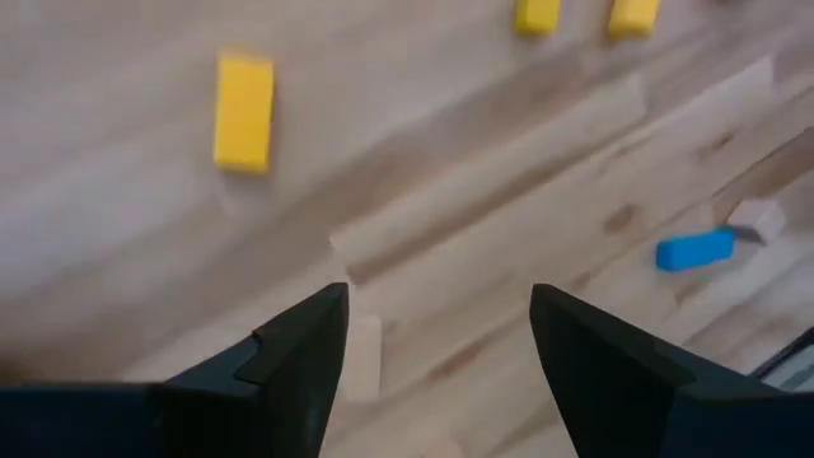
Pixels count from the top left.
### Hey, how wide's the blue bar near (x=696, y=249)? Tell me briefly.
Roughly 1.2 in.

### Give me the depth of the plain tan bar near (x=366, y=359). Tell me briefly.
12.0 in or so.

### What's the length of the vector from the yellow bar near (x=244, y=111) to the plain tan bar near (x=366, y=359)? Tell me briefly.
Around 7.4 in, point to point.

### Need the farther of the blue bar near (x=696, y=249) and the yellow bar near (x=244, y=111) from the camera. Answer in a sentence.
The blue bar is more distant.

